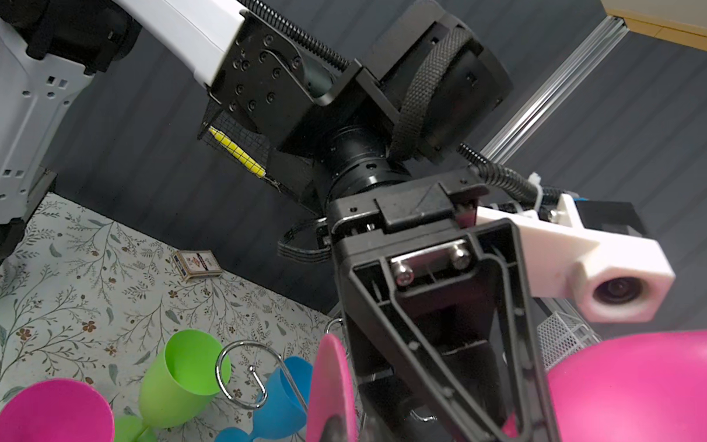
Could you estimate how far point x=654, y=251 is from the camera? 16.7 cm.
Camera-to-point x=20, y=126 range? 37.0 cm.
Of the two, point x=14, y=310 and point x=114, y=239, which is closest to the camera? Point x=14, y=310.
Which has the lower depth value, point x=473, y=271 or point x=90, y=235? Point x=473, y=271.
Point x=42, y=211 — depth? 65.6 cm.
